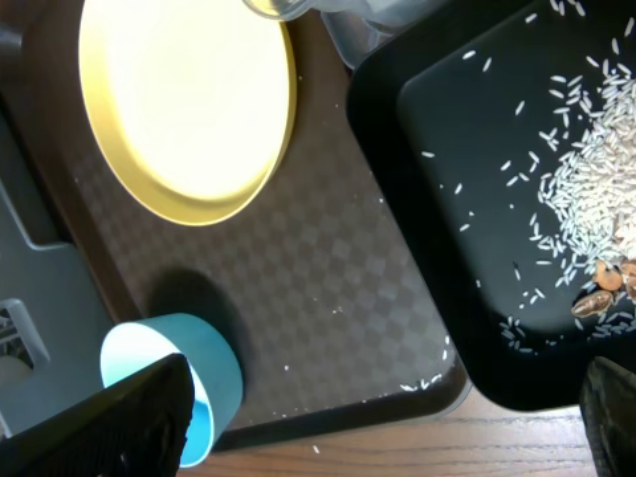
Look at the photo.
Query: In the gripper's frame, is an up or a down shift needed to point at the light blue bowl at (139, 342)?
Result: Down
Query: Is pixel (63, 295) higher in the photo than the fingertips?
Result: Yes
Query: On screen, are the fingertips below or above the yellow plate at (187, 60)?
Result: Below
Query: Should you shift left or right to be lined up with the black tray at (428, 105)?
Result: right
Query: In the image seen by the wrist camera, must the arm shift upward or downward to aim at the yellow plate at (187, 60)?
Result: up
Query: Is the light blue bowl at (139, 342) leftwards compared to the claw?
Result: Yes
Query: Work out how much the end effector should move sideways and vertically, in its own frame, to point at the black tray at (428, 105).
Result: 24 mm right and 39 mm up
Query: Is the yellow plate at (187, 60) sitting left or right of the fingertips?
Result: left
